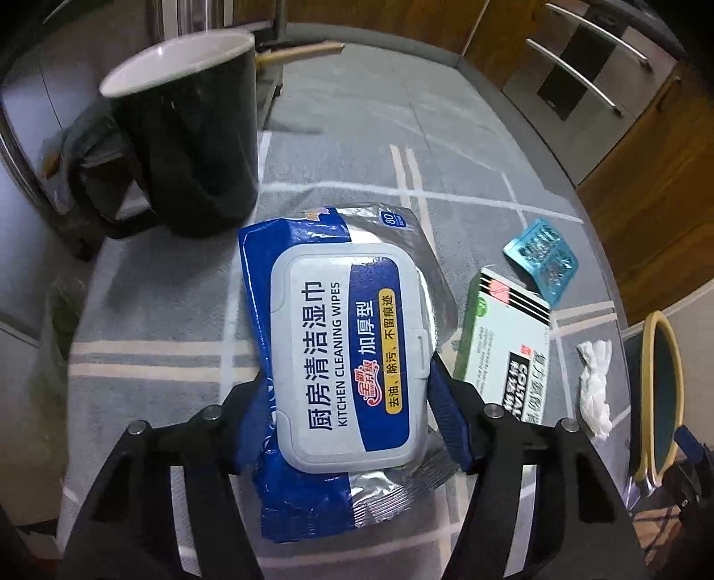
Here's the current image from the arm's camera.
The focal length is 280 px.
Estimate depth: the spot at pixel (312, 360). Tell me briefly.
Approximately 10.2 cm.
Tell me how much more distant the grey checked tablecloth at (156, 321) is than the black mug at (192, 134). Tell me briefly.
By about 3.9 cm.
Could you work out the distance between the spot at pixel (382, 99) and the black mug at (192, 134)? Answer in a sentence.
I'd say 82.0 cm.
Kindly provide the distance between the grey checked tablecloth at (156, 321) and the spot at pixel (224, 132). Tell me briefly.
roughly 11.0 cm
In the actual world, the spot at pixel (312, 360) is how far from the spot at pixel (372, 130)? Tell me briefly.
~66.7 cm
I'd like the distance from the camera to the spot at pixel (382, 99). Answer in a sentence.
The spot at pixel (382, 99) sits about 69.5 cm away.
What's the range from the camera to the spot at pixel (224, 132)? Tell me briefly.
Maybe 10.4 cm.
